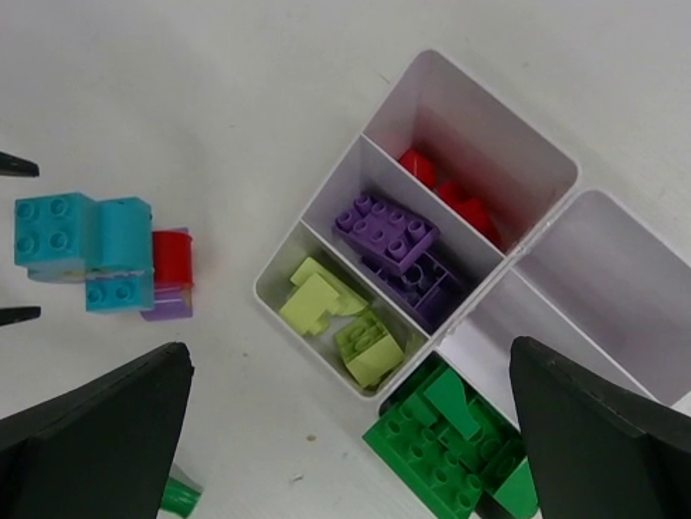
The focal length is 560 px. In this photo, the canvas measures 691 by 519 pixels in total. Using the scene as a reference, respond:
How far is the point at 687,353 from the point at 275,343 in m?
0.242

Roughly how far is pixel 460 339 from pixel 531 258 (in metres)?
0.071

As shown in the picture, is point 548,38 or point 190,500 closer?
point 190,500

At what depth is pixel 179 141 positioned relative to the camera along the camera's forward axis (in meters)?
0.408

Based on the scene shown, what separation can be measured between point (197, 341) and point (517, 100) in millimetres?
276

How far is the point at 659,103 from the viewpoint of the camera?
0.374 metres

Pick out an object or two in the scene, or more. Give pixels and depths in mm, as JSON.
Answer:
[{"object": "red brick", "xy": [172, 256], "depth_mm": 336}]

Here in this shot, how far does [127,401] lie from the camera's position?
111 millimetres

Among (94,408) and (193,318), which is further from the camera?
(193,318)

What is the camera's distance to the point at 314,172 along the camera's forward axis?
0.393 meters

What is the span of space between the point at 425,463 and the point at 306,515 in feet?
0.410

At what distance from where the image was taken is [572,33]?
0.390 metres

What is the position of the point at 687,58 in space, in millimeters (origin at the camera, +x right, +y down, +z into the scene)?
(237, -139, 377)

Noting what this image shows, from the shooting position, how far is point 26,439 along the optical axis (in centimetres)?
8.3

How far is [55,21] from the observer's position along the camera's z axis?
17.17 inches

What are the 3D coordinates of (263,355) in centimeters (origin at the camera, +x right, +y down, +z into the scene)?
(-5.4, 6.4, 37.4)

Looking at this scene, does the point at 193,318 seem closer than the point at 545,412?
No

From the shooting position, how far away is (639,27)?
0.385 meters
